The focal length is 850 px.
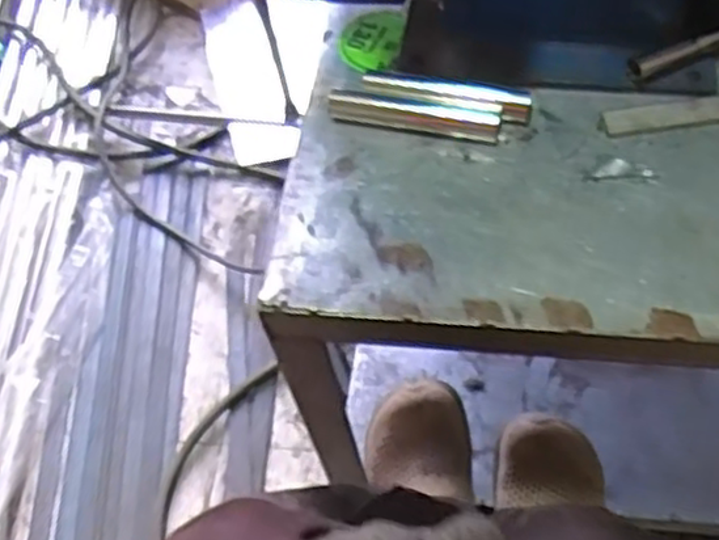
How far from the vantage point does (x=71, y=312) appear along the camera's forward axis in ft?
3.935

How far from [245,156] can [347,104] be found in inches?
28.63

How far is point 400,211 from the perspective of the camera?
60.0cm

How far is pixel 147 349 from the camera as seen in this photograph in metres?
1.178

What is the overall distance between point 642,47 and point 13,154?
1.022 m

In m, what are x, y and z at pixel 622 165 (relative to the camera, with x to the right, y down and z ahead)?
(0.188, -0.075, 0.596)

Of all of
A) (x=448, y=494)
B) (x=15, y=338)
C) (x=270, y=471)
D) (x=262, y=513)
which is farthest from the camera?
(x=15, y=338)

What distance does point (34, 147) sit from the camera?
4.396 ft

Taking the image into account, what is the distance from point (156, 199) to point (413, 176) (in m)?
0.757

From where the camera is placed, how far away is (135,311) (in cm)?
120.6

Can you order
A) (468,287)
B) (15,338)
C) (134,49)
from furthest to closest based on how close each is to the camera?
1. (134,49)
2. (15,338)
3. (468,287)

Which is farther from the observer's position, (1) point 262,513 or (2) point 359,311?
(2) point 359,311

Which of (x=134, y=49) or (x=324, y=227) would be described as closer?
(x=324, y=227)

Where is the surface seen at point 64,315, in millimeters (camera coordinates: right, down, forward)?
(-397, 62, 1199)

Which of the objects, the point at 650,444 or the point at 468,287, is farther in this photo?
the point at 650,444

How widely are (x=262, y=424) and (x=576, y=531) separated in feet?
2.275

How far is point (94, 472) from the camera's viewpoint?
109.9 cm

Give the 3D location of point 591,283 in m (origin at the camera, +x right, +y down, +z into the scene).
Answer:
(0.154, 0.009, 0.553)

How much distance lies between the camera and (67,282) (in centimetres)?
122.0

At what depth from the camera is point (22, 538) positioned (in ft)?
3.471

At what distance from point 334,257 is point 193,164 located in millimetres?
795

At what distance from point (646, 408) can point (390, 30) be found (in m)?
0.502

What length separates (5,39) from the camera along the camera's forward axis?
1.455m
